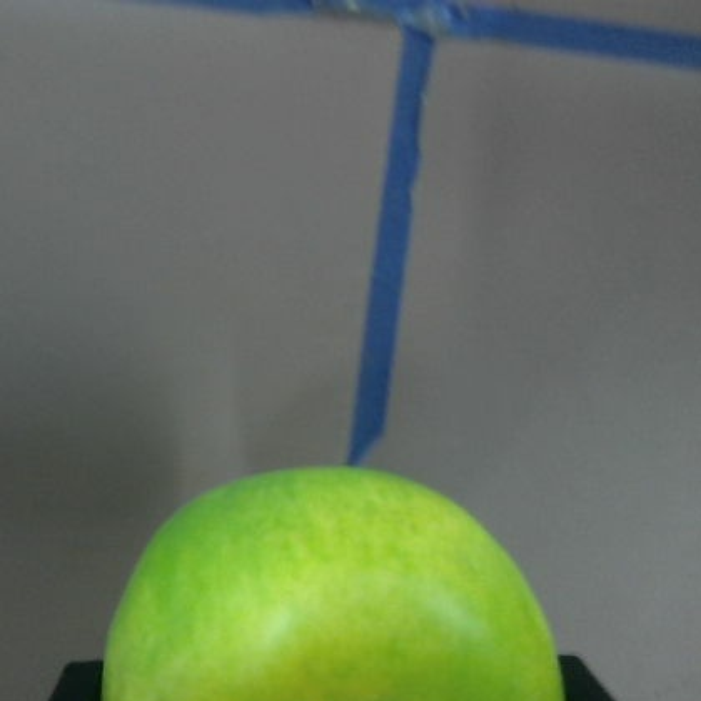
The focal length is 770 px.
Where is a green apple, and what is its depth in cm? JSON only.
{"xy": [326, 638], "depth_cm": 11.7}
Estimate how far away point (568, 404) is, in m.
0.24
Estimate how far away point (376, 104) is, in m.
0.22
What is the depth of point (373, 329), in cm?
23.2
